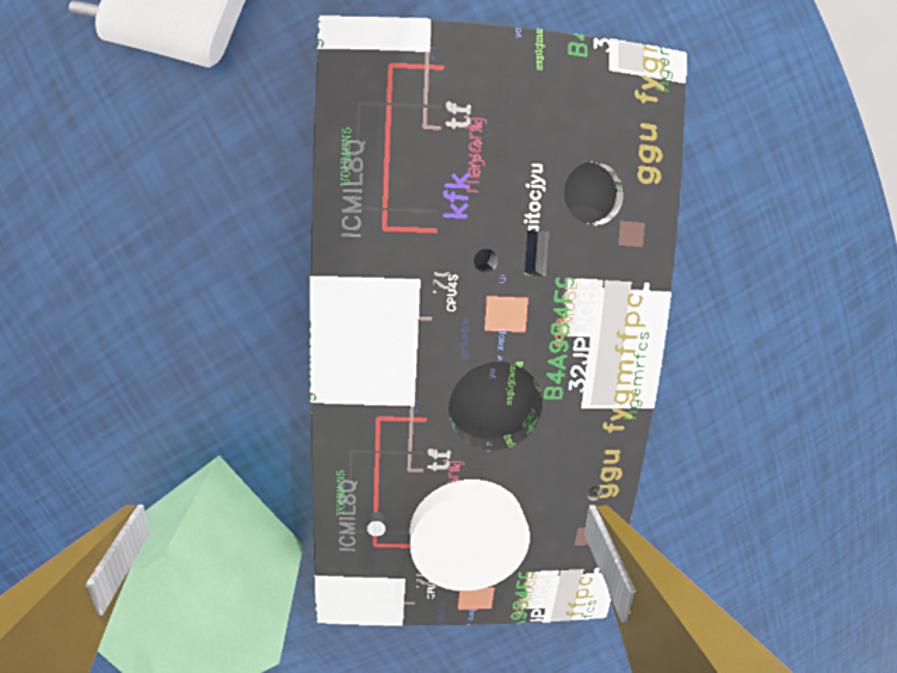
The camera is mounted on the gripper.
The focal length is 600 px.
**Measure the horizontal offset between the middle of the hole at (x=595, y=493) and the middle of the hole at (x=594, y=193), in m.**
0.101

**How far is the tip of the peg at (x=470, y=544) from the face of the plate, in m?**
0.009

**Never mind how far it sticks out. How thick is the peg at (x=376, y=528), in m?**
0.006

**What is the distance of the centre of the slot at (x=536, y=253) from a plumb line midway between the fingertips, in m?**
0.071

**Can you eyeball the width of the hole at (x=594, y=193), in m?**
0.019

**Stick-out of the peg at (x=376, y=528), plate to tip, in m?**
0.006

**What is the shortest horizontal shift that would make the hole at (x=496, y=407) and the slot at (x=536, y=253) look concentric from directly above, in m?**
0.050

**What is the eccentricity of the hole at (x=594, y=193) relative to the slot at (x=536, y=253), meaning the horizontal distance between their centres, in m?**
0.026

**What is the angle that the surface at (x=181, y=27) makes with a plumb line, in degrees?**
86

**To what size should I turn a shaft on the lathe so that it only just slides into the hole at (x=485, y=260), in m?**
0.007

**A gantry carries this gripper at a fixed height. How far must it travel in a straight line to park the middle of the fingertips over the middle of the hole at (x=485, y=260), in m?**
0.059

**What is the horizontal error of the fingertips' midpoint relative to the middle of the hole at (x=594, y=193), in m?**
0.097

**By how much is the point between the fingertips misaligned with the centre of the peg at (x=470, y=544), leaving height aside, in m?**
0.055

